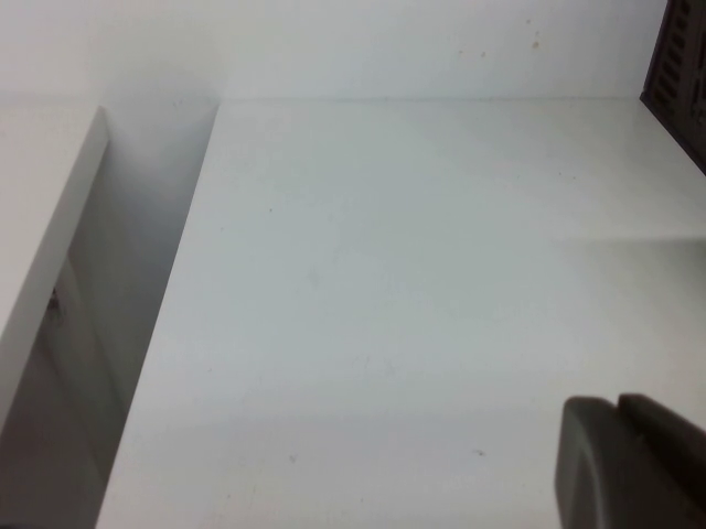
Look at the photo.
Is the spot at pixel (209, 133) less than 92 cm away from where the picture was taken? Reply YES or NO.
YES

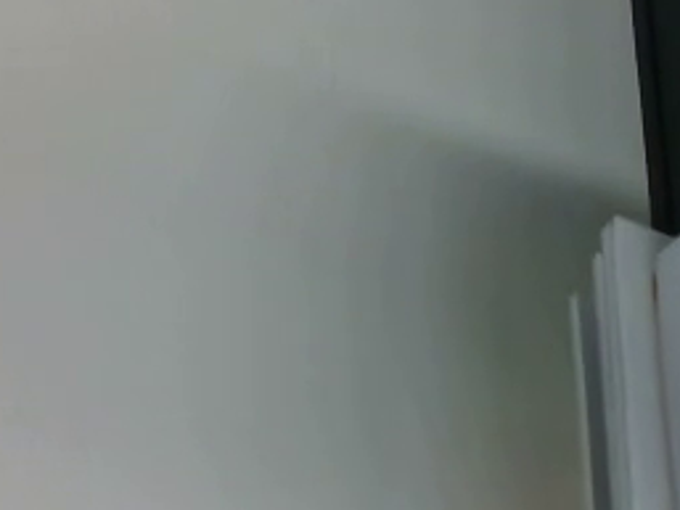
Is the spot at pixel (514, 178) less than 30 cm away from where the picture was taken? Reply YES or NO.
NO

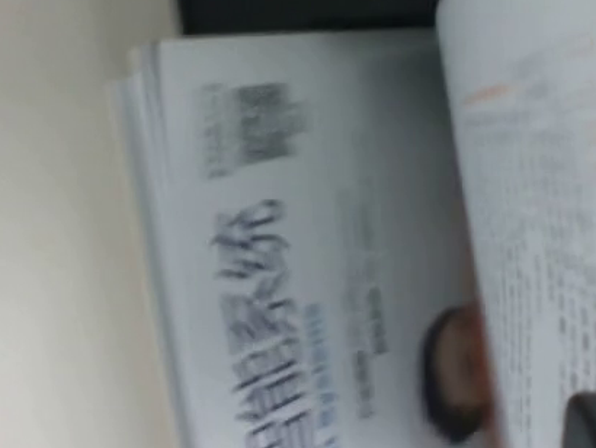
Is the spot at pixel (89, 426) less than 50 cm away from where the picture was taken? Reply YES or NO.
YES

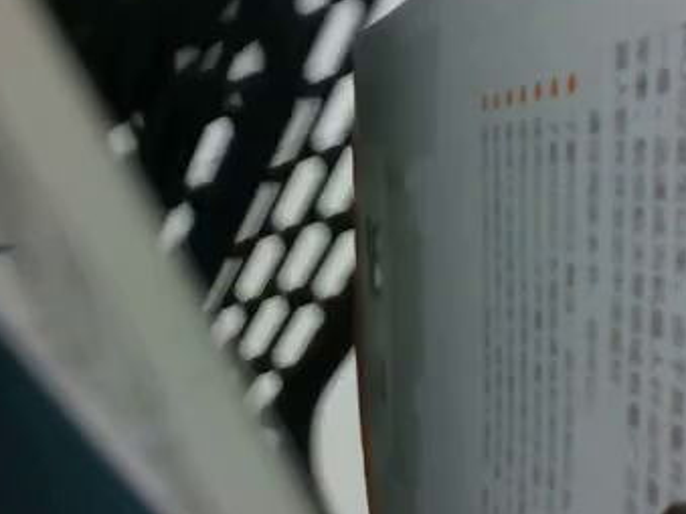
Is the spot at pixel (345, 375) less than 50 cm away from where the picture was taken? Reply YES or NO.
YES

